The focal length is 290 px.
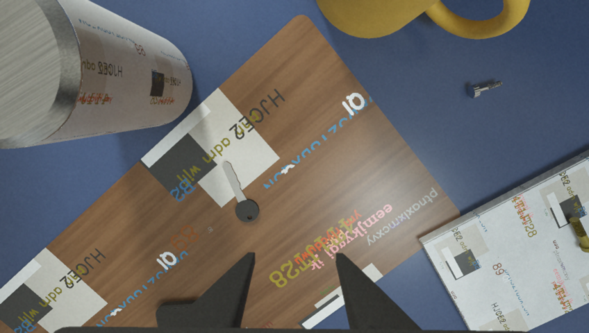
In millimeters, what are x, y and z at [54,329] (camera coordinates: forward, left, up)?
(262, 216, -147)

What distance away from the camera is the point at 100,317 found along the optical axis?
0.259 meters

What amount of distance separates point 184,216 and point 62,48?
162 millimetres

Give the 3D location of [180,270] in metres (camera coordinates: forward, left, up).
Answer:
(0.249, 0.098, -0.089)

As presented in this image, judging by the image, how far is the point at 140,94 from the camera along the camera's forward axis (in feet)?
0.479

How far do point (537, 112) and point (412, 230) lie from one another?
130mm

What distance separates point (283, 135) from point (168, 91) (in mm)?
86

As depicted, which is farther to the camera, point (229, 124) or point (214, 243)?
point (214, 243)

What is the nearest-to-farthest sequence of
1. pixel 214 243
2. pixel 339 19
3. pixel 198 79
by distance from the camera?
pixel 339 19 < pixel 198 79 < pixel 214 243

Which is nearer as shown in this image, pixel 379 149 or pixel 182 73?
pixel 182 73

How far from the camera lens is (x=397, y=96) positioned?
21.9 centimetres

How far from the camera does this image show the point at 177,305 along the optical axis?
24.8cm

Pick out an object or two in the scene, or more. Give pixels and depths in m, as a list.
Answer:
- can [83, 73]: 0.104 m
- book [518, 252]: 0.234 m
- bolt [476, 89]: 0.208 m
- key [244, 202]: 0.232 m

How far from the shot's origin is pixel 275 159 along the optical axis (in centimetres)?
22.8

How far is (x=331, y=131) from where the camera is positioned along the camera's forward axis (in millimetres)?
223

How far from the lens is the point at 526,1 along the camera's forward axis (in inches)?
5.18

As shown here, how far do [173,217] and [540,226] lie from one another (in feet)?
0.960

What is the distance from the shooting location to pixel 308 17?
0.208 meters
